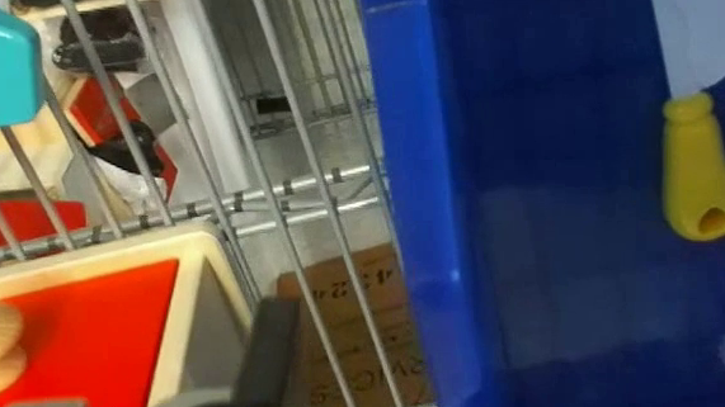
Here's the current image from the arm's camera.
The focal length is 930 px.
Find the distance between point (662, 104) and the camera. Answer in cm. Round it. 30 centimetres
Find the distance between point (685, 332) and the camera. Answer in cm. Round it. 34 centimetres
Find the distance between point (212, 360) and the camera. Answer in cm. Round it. 32 centimetres
